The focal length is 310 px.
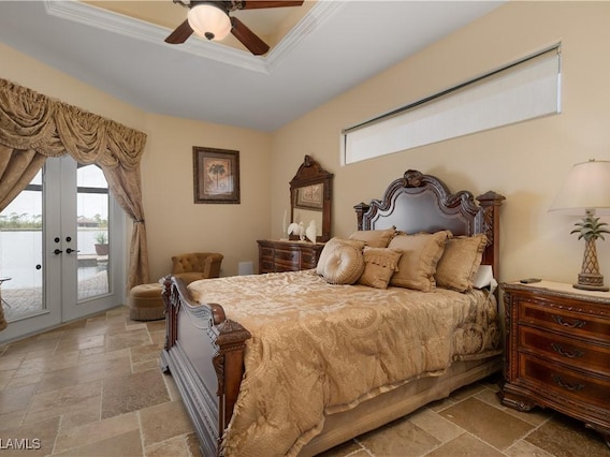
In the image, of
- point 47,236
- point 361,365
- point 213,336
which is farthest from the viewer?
point 47,236

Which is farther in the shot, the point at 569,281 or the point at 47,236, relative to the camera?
the point at 47,236

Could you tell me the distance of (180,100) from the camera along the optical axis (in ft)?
14.6

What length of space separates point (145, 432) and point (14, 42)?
12.5 feet

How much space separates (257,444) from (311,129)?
14.0 ft

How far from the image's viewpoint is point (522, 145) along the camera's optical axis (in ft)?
7.83

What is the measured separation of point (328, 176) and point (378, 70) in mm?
1464

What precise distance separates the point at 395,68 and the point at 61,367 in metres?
4.36

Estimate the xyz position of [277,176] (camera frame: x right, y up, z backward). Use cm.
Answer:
(-51, 98, -582)

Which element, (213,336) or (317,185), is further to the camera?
(317,185)

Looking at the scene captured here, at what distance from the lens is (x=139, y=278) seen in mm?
4615

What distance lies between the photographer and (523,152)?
7.81 ft

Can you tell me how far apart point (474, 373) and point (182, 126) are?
206 inches

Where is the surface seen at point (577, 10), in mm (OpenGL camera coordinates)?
(1868, 1499, -2091)

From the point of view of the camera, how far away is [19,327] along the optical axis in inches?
136

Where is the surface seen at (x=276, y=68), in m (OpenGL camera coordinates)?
(-0.32, 1.83, -3.54)

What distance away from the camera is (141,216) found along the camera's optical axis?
184 inches

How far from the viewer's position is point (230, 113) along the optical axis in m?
4.96

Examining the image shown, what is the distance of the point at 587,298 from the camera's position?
5.57ft

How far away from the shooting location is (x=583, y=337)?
173cm

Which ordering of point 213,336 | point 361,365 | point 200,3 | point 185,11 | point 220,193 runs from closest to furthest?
1. point 213,336
2. point 361,365
3. point 200,3
4. point 185,11
5. point 220,193

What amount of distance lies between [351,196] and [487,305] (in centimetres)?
213
